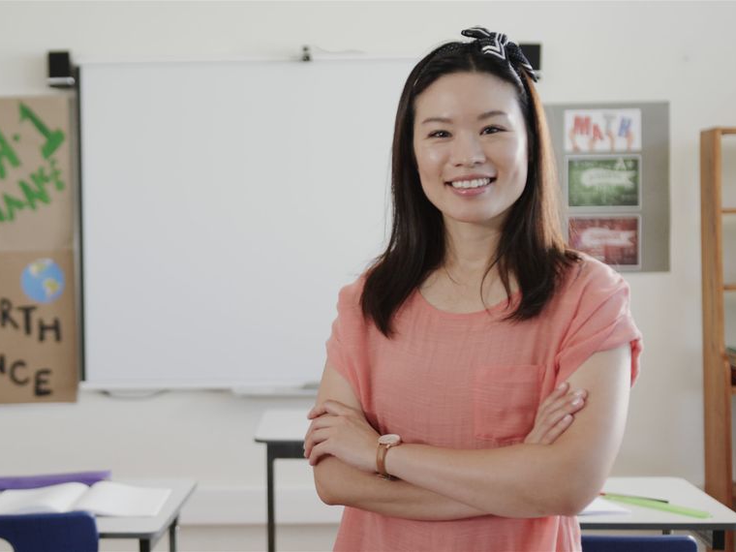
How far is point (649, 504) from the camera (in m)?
2.16
